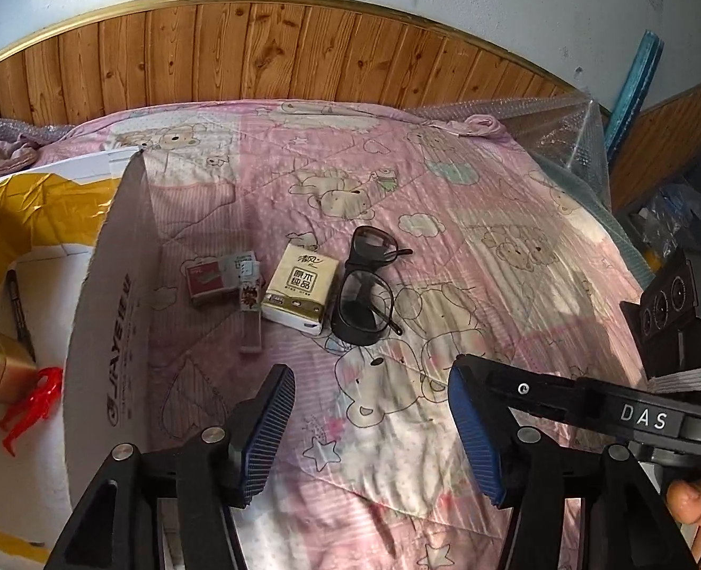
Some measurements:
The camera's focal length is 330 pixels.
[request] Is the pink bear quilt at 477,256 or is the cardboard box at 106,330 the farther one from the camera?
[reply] The pink bear quilt
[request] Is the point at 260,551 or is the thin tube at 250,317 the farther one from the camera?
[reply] The thin tube at 250,317
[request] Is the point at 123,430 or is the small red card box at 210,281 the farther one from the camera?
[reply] The small red card box at 210,281
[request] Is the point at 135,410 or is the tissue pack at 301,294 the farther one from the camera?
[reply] The tissue pack at 301,294
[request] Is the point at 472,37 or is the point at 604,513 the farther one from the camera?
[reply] The point at 472,37
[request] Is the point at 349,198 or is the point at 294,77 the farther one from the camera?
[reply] The point at 294,77
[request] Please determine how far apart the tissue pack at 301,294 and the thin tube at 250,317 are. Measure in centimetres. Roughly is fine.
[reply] 5 cm
